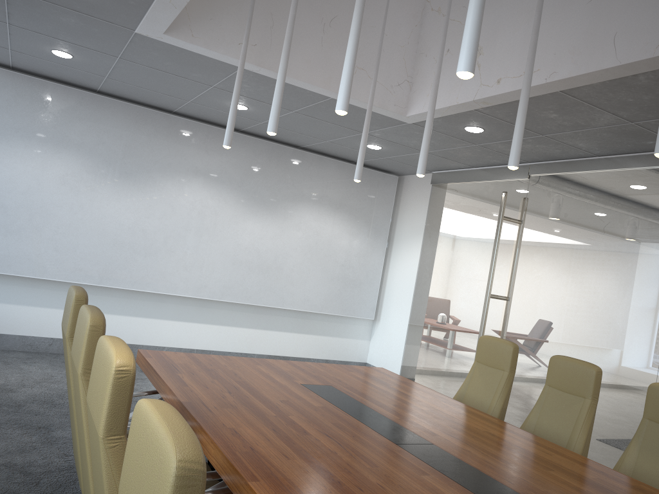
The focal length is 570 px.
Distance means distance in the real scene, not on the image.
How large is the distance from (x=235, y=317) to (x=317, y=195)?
2284mm

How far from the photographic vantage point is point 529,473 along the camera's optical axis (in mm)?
3008

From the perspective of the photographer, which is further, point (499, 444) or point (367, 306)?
point (367, 306)

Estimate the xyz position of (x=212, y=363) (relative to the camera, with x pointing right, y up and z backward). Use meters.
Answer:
(-0.89, -0.89, -4.34)

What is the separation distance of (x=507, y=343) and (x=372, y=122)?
305 cm

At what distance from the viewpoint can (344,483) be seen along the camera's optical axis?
7.95ft

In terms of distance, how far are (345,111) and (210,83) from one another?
3536 millimetres

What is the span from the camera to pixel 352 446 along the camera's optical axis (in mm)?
2946

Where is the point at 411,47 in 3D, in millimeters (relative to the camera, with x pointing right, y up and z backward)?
(878, 2137, -6104)

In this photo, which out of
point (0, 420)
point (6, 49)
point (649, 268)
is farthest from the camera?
point (6, 49)

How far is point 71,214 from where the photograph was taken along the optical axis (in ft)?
24.1

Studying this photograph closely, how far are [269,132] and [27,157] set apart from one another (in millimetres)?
4553

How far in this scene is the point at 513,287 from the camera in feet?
23.8

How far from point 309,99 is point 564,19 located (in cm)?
268

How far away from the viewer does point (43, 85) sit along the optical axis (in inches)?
280

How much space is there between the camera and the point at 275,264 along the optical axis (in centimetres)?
875

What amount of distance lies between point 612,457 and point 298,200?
5382 mm

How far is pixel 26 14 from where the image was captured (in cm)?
503

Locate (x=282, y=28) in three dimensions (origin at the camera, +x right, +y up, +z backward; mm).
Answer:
(-447, 2066, -5398)

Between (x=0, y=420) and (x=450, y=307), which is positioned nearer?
(x=0, y=420)

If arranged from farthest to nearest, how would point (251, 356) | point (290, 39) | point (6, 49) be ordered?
point (251, 356)
point (6, 49)
point (290, 39)

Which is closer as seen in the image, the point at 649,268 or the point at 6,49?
the point at 649,268

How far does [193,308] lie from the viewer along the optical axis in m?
8.40
